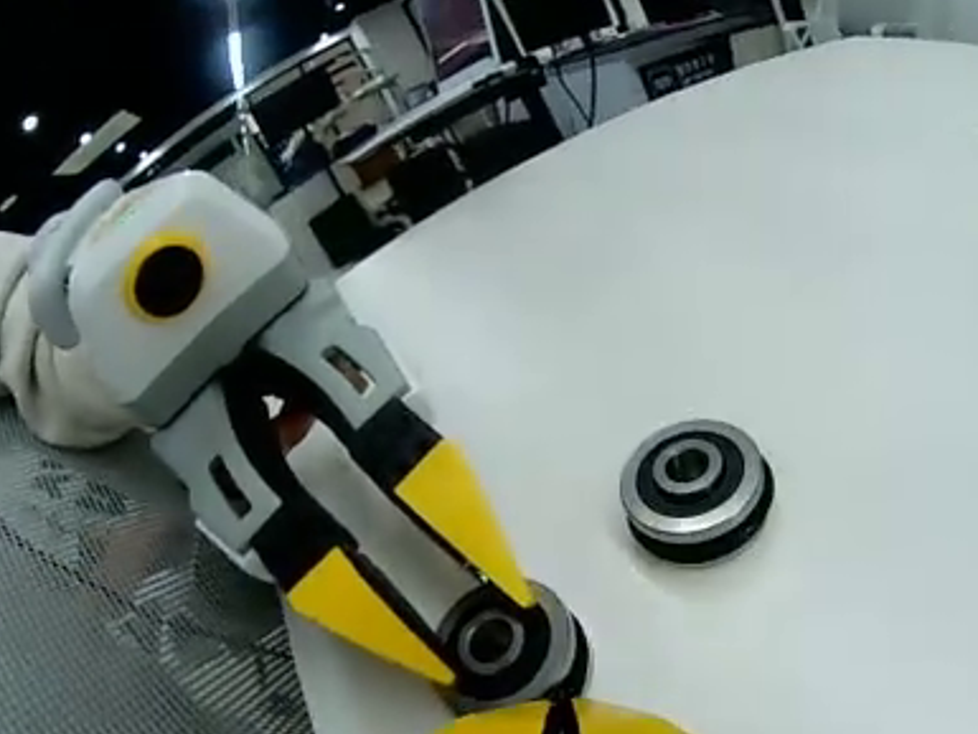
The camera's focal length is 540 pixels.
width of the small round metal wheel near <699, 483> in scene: 1.6 inches
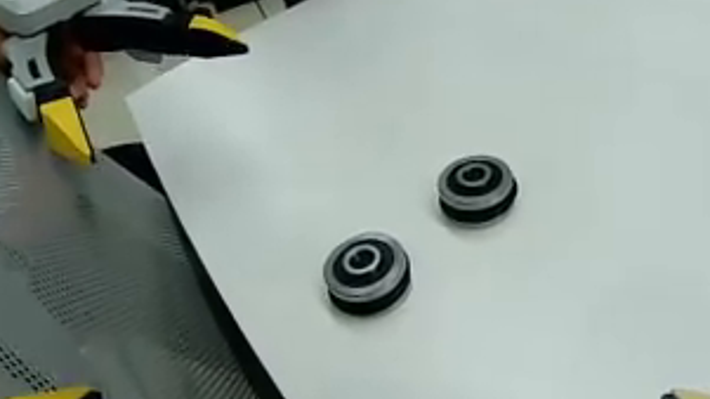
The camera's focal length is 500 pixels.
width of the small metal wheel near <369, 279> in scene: 1.7 inches
